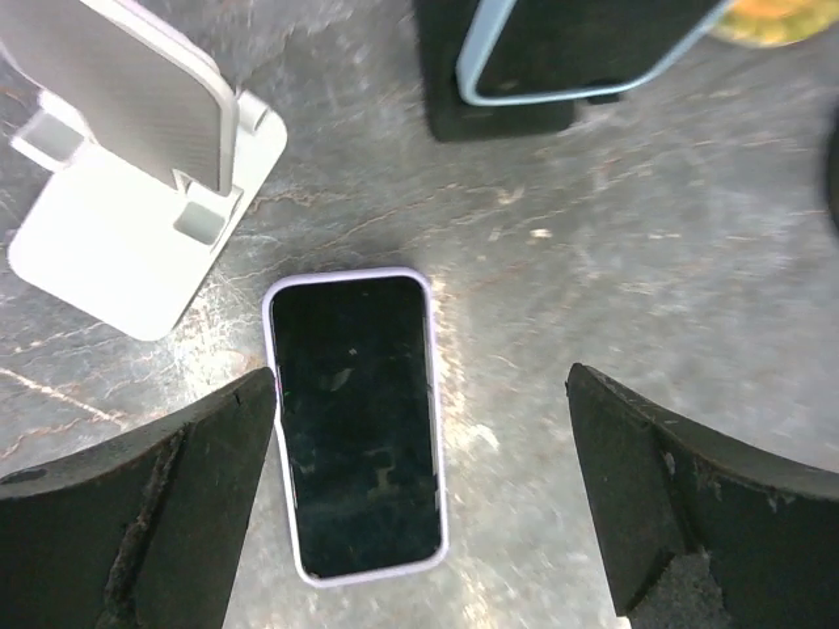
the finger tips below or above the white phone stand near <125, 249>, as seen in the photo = below
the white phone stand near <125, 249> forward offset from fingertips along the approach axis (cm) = 7.1
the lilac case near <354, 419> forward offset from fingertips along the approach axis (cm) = 3.3
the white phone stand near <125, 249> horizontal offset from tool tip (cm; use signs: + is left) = 12.0
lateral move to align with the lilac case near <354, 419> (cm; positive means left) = 3.1
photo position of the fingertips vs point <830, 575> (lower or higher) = higher
